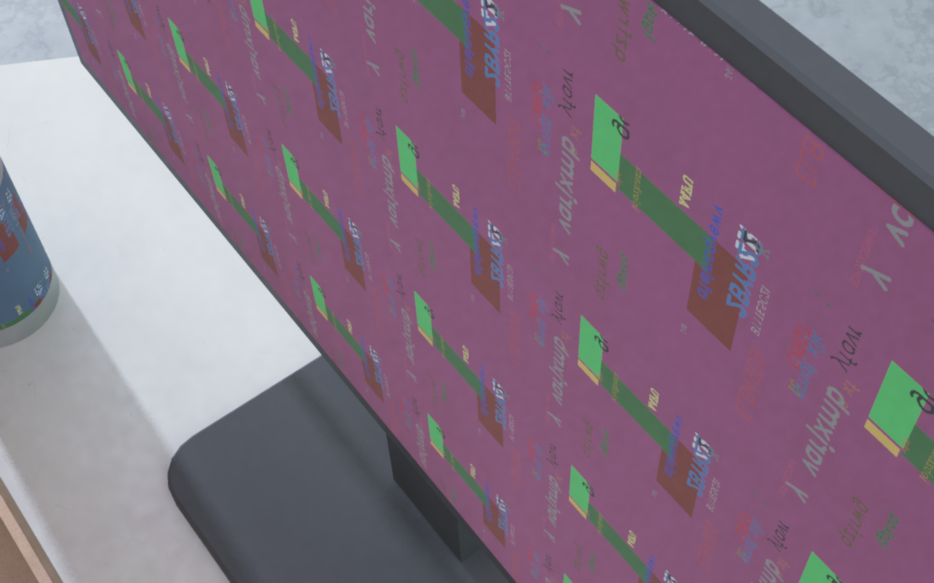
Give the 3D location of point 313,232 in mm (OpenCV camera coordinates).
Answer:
(-57, -22, 514)

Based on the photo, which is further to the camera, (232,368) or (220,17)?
(232,368)

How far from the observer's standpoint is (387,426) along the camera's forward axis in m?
0.58

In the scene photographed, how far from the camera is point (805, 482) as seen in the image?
0.29m

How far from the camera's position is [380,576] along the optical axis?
2.110ft

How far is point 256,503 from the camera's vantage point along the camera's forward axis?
26.24 inches

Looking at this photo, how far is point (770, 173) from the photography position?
0.795ft

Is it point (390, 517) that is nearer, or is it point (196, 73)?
point (196, 73)

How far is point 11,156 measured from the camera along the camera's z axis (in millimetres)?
811

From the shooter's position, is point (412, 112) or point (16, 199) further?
point (16, 199)

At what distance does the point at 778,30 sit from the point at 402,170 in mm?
185

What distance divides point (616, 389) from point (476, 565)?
312 mm

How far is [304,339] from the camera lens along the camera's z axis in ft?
2.40

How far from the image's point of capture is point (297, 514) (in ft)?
2.17

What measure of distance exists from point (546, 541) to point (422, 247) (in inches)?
4.76

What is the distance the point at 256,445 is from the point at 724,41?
1.605 ft

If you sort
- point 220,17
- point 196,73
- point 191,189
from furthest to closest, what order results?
point 191,189 > point 196,73 > point 220,17

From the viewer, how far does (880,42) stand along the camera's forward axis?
168.3cm

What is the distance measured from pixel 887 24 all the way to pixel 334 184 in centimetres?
139.2

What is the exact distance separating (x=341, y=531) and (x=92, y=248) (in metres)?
0.23

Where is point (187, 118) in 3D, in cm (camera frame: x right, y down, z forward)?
(-11.8, -7.3, 58.5)

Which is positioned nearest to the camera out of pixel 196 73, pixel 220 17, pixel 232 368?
pixel 220 17

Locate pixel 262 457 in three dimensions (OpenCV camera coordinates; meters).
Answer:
(-0.101, 0.082, 0.681)
